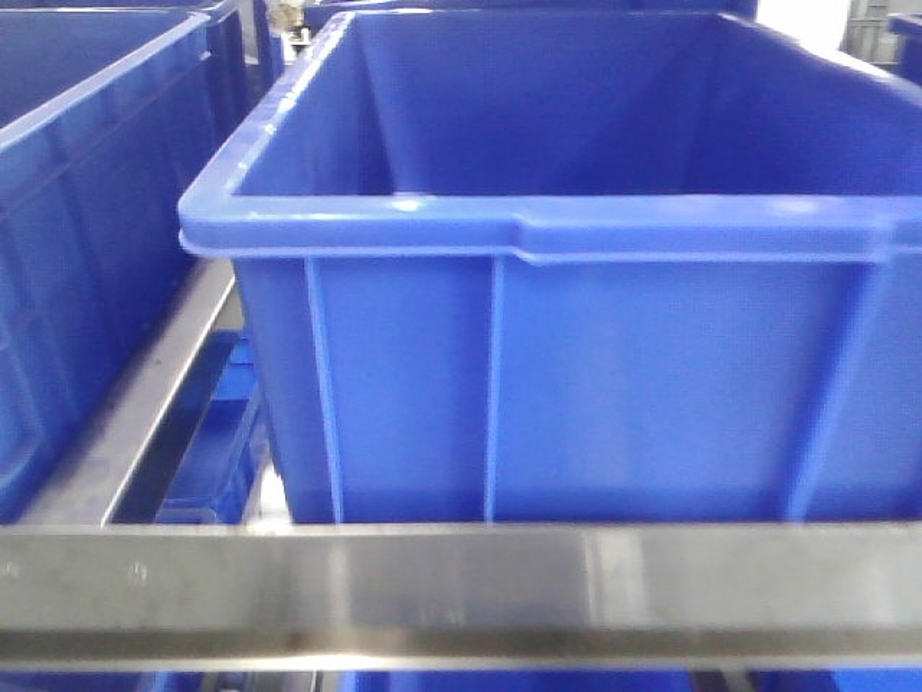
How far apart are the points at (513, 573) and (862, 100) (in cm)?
34.0
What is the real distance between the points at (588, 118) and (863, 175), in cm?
30.3
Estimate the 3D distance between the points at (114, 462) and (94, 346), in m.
0.090
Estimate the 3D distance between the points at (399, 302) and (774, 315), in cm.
14.1
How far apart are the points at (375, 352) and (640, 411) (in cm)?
11.0
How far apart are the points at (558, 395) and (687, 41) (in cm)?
49.1
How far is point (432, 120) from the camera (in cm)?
66.8
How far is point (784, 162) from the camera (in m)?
0.508
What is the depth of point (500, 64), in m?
0.645
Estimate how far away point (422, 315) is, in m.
0.263
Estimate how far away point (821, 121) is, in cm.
46.0
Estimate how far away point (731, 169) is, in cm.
60.3
